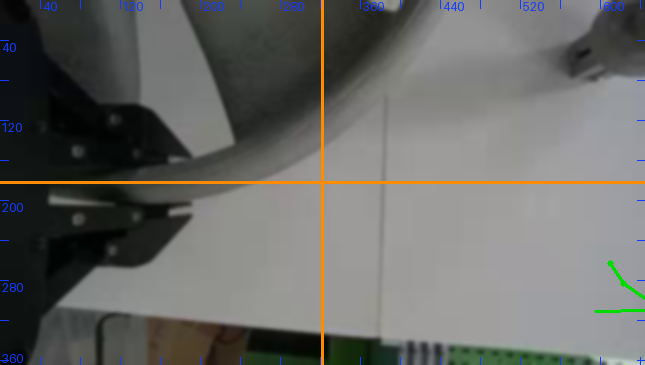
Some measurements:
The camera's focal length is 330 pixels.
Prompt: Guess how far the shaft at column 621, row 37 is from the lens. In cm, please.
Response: roughly 24.4 centimetres

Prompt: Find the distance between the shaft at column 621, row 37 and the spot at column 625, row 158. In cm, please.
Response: roughly 13.3 centimetres

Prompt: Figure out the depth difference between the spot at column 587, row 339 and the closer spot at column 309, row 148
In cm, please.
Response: roughly 20.3 centimetres

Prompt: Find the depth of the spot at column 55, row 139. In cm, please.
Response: roughly 8.9 centimetres

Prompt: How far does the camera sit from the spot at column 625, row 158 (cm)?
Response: roughly 31.7 centimetres

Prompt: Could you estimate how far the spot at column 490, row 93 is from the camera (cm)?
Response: roughly 33.3 centimetres

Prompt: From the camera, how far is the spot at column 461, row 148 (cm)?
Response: roughly 33.6 centimetres

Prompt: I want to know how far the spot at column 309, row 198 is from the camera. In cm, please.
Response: roughly 35.6 centimetres

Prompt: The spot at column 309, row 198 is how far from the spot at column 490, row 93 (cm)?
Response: roughly 21.6 centimetres

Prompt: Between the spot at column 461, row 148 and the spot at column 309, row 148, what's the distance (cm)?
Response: roughly 26.5 centimetres

